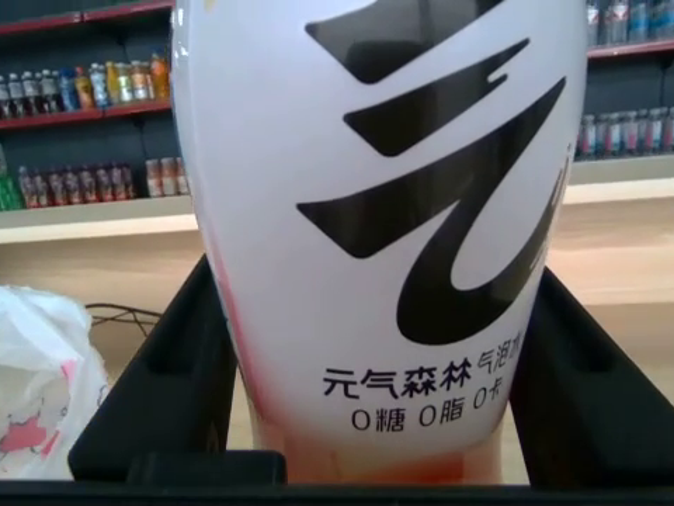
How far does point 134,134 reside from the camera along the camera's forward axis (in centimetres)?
173.3

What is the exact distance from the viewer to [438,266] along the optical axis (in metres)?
0.066

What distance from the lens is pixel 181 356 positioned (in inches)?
3.35

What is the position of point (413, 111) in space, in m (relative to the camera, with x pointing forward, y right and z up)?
(0.055, 0.009, 0.017)

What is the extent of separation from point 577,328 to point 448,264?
0.131 ft

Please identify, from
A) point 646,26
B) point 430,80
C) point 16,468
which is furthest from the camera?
point 646,26

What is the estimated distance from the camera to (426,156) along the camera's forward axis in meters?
0.058

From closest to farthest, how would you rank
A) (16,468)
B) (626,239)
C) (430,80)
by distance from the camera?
(430,80)
(16,468)
(626,239)

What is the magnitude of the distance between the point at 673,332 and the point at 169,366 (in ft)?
1.650

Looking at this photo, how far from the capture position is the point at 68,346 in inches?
15.39

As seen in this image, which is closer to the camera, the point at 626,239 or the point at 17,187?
the point at 626,239

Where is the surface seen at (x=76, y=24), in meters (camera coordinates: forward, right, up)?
(1.552, -0.887, 0.780)

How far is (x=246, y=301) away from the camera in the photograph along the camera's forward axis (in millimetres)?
73

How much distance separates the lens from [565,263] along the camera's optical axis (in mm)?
496

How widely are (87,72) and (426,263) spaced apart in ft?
6.226

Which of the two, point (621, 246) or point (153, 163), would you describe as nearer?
point (621, 246)

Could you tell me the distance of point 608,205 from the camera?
0.467 m

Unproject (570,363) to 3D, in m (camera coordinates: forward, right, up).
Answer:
(0.082, 0.042, -0.020)

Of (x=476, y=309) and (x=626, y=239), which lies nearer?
(x=476, y=309)

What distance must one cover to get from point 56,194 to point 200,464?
189.3 centimetres

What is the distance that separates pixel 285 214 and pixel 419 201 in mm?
18

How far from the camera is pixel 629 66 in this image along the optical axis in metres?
1.507

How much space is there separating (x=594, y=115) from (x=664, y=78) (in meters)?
0.270
